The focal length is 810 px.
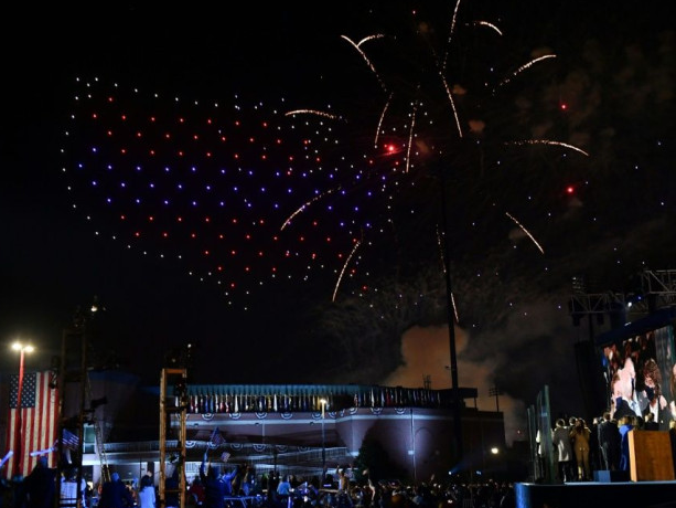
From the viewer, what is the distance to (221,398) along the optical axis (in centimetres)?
7715

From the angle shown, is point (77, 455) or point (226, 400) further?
point (226, 400)

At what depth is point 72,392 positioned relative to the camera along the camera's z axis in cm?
6497

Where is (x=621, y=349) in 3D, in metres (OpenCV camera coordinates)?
(11.10, 3.74, 31.58)

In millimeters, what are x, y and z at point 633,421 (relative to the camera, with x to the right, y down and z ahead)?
(7507, 4245, 20465)

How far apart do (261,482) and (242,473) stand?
208 inches

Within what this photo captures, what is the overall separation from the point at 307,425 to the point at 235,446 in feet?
25.7

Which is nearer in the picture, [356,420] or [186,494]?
[186,494]

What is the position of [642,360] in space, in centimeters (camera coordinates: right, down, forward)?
(1117, 391, 2956)

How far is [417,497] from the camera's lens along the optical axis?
18262 mm

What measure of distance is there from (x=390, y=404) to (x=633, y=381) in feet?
158

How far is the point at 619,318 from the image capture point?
34.4m

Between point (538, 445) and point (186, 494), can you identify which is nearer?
point (186, 494)

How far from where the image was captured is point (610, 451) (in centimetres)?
2017

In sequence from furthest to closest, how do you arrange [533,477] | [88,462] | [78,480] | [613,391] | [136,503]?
[88,462]
[613,391]
[533,477]
[136,503]
[78,480]

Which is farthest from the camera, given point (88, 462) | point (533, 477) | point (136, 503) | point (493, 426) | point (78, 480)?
point (493, 426)

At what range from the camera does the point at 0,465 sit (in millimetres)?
18926

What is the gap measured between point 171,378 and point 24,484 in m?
3.35

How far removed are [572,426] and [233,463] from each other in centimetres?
4835

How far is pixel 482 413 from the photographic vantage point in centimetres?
7466

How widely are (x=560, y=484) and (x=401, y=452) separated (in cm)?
5305

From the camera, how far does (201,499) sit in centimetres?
1859

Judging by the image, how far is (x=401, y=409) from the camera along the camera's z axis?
70.1 meters
